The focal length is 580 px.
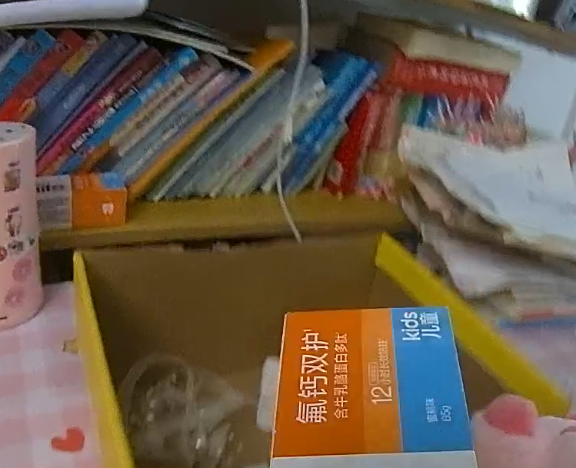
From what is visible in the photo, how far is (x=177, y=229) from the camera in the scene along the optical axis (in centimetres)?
59.8

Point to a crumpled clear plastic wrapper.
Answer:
(184,409)

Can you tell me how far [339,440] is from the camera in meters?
0.131

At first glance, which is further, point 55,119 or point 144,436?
point 55,119

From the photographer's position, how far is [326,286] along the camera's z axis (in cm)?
44.5

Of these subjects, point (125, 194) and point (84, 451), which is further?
point (125, 194)

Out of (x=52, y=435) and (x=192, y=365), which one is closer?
(x=52, y=435)

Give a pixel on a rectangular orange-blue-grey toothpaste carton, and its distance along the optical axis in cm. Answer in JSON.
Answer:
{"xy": [371, 433], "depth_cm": 13.1}

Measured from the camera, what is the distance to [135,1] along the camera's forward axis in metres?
0.460

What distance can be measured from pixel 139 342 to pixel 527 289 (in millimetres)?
400

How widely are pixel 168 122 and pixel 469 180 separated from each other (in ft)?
1.094

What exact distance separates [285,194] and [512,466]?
57.6cm

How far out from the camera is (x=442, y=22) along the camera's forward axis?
71.9 cm

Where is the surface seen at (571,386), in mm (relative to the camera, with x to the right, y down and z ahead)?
(279, 144, 502)

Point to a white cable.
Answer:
(297, 81)

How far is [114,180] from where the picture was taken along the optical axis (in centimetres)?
58.1

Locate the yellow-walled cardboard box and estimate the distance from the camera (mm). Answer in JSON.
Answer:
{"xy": [225, 303], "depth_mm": 414}

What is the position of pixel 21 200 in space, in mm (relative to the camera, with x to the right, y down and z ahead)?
(-217, -36, 435)

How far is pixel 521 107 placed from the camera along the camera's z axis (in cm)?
79.4

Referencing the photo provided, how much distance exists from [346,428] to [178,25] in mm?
543

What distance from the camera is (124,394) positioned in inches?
14.43
